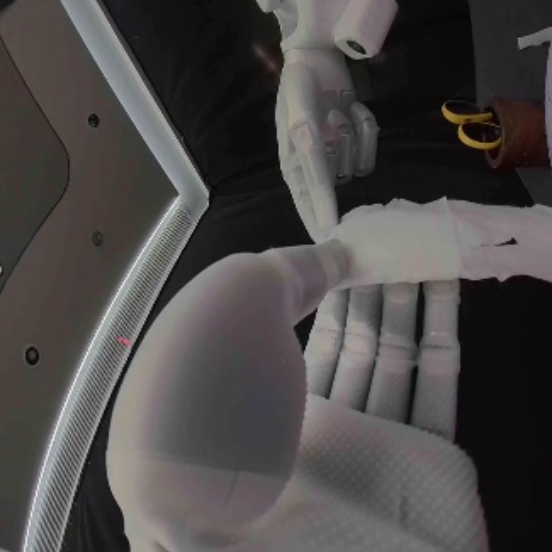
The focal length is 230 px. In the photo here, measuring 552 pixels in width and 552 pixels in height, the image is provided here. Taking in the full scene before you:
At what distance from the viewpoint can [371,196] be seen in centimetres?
88.4

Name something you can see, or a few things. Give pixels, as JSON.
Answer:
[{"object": "yellow-handled scissors", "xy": [471, 124]}]

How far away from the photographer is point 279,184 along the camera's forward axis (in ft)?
4.116

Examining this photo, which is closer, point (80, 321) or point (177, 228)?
point (80, 321)

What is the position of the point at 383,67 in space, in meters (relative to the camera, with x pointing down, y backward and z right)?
(-0.781, -0.848, 0.491)

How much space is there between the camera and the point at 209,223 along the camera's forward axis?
1.485 metres

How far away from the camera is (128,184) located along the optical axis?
117.6 centimetres

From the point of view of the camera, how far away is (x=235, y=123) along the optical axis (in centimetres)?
124.7

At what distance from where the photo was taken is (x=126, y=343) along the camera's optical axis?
1169mm

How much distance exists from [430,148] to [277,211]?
0.770 metres

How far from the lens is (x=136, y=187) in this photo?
1.220 metres

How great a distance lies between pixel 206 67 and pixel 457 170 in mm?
1288

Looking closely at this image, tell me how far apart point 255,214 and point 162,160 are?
71.3cm

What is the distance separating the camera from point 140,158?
48.06 inches

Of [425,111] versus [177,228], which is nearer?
[425,111]

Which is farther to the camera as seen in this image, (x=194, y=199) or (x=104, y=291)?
(x=194, y=199)

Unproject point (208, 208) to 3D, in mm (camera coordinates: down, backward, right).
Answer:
(-396, -1615, -491)

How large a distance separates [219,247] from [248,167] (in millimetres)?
465
